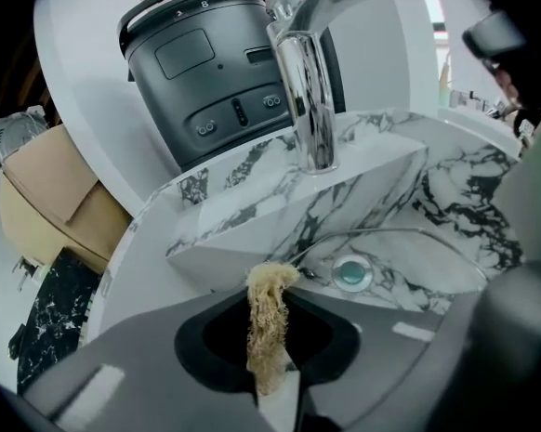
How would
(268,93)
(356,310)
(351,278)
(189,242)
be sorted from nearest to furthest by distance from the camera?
(356,310)
(189,242)
(351,278)
(268,93)

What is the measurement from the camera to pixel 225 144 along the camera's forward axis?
0.423 m

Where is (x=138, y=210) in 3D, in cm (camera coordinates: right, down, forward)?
(-46.6, -2.3, 38.1)

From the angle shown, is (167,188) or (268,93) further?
(268,93)

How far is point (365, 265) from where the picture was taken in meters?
0.180

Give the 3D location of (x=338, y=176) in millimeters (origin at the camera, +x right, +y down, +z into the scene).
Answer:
(70, -40, 134)

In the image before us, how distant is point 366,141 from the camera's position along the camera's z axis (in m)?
0.178

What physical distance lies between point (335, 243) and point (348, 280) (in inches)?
2.19

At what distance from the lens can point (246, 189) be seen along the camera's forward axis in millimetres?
167

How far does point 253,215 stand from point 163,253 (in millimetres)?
103

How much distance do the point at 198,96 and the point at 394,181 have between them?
0.512 m

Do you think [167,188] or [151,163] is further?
[151,163]

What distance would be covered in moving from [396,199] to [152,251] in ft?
1.074

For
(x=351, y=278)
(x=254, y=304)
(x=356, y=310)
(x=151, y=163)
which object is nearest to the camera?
(x=356, y=310)

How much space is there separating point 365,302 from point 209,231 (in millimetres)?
208

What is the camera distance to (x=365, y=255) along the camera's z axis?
19.0 centimetres

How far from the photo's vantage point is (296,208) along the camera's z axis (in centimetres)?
13.1

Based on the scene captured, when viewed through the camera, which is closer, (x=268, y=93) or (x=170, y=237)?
(x=170, y=237)

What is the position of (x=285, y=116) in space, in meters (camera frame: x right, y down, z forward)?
(0.055, -0.347, 0.431)

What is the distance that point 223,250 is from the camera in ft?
0.448

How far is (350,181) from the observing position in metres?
0.130

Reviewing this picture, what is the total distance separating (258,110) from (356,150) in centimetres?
37.1

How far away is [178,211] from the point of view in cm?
17.0
